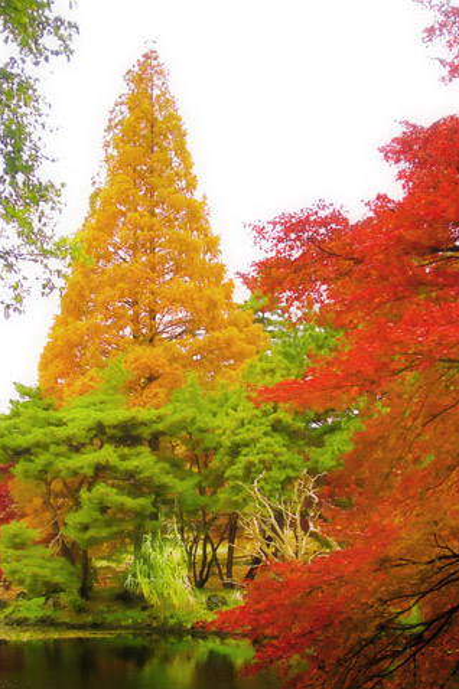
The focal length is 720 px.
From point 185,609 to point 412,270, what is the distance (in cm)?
1290

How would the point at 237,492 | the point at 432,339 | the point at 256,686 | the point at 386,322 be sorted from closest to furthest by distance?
the point at 432,339 < the point at 386,322 < the point at 256,686 < the point at 237,492

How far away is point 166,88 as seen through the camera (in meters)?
19.2

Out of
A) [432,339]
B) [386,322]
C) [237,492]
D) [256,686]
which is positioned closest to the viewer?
[432,339]

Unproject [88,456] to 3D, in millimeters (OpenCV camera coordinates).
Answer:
(-3073, 2441, 15459)

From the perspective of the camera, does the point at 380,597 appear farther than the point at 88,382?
No

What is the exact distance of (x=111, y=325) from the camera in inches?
682

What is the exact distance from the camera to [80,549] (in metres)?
17.8

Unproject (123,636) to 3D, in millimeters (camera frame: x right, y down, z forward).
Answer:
(-2247, 6192, 14768)

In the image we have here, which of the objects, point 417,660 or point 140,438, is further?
point 140,438

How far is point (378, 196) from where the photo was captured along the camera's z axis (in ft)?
15.9

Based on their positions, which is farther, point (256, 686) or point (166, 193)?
point (166, 193)

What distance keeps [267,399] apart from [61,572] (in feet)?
41.5

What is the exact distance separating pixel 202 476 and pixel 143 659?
5.47m

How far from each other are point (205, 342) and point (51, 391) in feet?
13.8

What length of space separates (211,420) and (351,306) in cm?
1223

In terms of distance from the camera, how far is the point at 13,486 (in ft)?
57.2

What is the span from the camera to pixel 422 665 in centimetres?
449

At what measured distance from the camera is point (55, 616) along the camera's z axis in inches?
637

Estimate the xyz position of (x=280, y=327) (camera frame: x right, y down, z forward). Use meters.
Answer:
(1.41, -0.45, 19.93)

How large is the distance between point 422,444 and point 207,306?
511 inches

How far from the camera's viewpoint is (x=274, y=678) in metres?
10.6

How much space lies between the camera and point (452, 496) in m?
4.04
